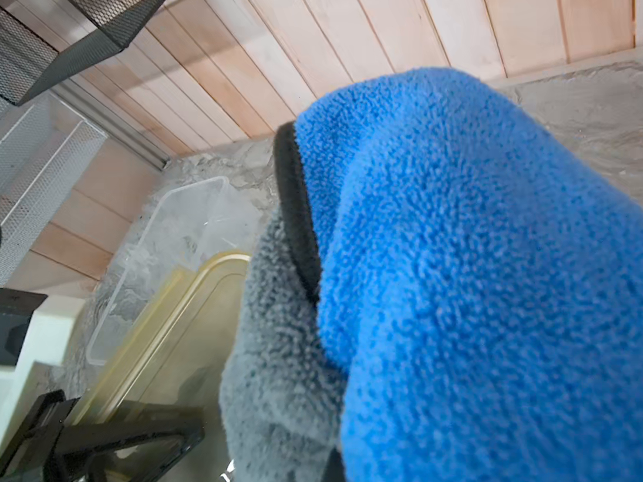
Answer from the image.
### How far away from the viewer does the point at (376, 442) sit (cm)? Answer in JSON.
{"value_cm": 6.5}

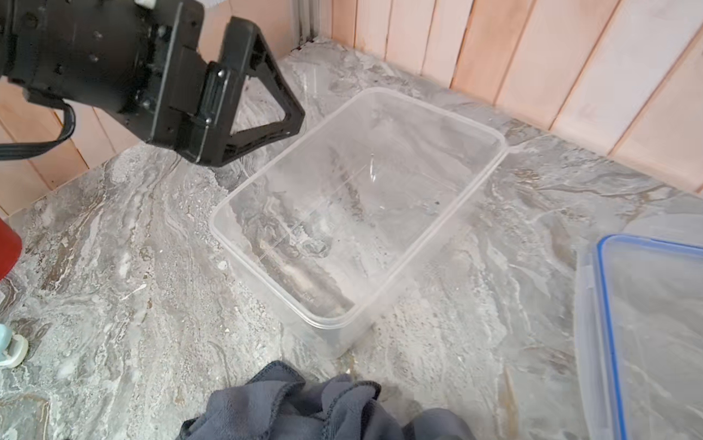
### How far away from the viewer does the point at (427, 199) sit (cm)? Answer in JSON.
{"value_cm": 42.5}

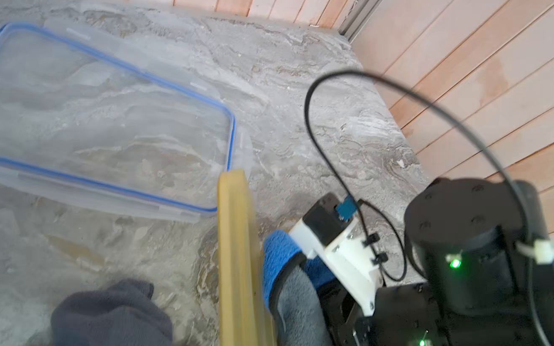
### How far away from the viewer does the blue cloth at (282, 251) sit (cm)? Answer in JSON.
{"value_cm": 21.5}

